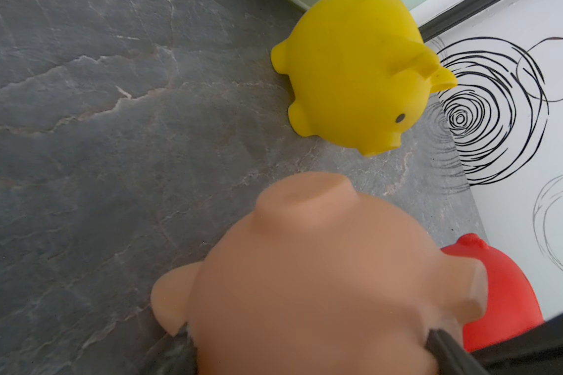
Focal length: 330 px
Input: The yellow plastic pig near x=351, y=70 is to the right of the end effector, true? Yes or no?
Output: Yes.
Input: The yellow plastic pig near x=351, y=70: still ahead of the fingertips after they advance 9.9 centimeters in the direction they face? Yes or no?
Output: Yes.
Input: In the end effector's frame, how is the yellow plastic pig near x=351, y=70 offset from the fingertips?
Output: Right: 2.8 centimeters, up: 3.5 centimeters, forward: 15.6 centimeters.
